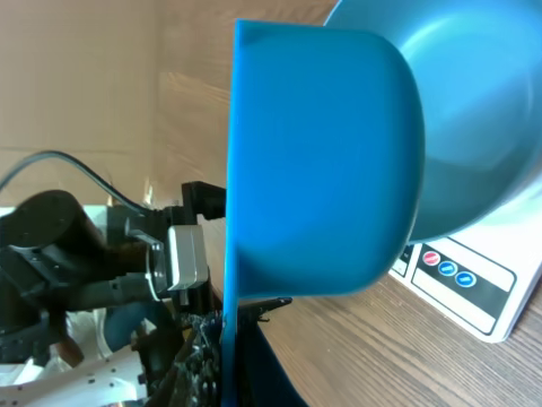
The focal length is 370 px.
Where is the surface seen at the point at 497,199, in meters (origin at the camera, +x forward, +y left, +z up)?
(0.190, -0.110, 0.002)

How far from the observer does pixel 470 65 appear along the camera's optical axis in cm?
24.2

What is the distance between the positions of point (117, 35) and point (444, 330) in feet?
2.774

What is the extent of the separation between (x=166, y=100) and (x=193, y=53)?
186mm

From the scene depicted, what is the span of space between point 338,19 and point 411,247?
0.602ft

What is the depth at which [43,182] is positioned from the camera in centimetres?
80.3

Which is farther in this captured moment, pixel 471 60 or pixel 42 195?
pixel 42 195

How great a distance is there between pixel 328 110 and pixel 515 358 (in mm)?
270

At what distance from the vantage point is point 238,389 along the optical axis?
69 mm

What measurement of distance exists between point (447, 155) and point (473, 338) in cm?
14.3

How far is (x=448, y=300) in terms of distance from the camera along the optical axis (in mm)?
290

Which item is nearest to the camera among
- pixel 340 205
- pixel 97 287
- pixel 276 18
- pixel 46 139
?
pixel 340 205

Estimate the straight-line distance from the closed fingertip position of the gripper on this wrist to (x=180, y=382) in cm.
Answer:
3.5

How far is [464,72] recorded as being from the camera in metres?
0.246

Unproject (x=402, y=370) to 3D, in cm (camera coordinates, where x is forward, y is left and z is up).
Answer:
(34.7, -11.9, -15.3)

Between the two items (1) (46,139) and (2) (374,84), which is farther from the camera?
(1) (46,139)

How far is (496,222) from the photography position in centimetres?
25.2

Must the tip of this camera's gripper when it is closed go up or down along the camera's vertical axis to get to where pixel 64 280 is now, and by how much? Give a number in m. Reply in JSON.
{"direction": "down", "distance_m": 0.028}

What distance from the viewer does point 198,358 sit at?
68mm

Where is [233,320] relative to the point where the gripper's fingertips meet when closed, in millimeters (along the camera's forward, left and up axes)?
(-16, -1, 9)

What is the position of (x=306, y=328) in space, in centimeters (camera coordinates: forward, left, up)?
(46.0, -4.3, -15.4)

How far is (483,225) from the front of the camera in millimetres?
259

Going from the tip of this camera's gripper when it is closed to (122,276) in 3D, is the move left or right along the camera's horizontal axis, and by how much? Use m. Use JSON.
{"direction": "left", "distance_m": 0.121}

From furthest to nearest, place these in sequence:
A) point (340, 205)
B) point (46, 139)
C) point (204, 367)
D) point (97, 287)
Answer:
point (46, 139), point (97, 287), point (340, 205), point (204, 367)

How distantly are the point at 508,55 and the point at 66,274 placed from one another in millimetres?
334

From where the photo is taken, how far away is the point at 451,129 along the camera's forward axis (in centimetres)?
25.8

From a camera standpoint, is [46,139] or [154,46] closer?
[46,139]
